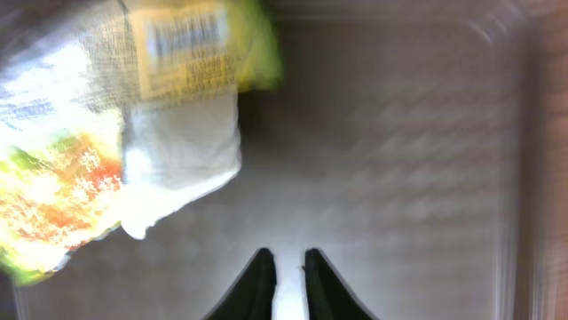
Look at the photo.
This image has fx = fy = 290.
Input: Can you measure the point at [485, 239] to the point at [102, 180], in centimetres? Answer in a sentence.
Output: The point at [485, 239] and the point at [102, 180] are 20.7 cm apart.
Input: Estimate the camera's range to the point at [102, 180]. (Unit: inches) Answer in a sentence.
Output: The distance between the lens and the point at [102, 180] is 4.5 in.
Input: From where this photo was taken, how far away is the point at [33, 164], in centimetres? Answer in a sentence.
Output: The point at [33, 164] lies at roughly 10.6 cm from the camera.
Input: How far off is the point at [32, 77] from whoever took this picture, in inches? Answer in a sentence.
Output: The point at [32, 77] appears at a camera distance of 4.0 in.
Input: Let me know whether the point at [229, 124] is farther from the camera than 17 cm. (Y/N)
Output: N.
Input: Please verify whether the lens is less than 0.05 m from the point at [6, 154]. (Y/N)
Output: N.
